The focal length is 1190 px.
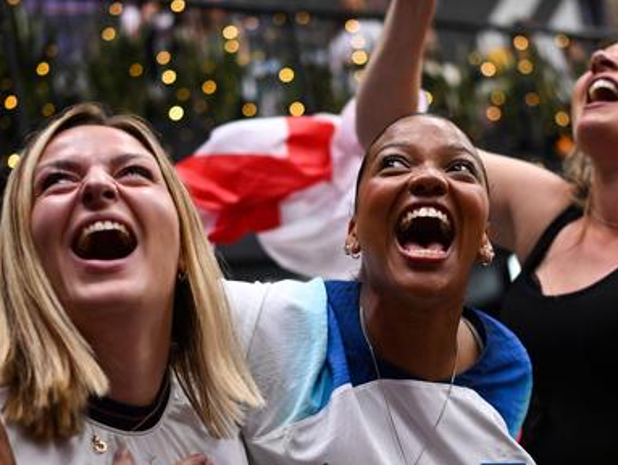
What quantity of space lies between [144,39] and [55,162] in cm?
481

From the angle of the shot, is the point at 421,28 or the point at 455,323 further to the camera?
the point at 421,28

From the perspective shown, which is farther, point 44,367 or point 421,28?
point 421,28

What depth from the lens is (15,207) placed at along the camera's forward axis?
6.55 feet

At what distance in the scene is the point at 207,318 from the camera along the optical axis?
2.04 m

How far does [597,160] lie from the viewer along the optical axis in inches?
106

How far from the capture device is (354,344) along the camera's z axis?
2.09 m

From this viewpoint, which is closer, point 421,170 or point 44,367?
point 44,367

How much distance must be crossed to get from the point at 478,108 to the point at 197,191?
3617 millimetres

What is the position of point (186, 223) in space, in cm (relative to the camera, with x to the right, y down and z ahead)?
(-22, -2, 211)

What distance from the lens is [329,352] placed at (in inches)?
81.1

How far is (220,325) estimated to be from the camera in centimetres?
206

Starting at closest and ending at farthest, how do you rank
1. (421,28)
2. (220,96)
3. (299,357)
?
(299,357) < (421,28) < (220,96)

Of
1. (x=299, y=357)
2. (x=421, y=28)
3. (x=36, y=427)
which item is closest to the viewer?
(x=36, y=427)

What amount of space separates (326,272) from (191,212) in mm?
1716

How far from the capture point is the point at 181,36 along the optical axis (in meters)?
6.88

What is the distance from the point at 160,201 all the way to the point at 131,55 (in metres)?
4.76

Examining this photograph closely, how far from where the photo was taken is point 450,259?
2.05 metres

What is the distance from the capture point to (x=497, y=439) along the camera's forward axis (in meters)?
2.04

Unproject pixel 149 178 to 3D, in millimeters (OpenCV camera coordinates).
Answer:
(-277, -93, 2087)

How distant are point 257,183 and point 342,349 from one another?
7.01 feet

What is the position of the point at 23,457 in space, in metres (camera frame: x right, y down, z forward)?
(-0.41, 0.33, 1.73)

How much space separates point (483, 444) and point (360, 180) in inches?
21.4
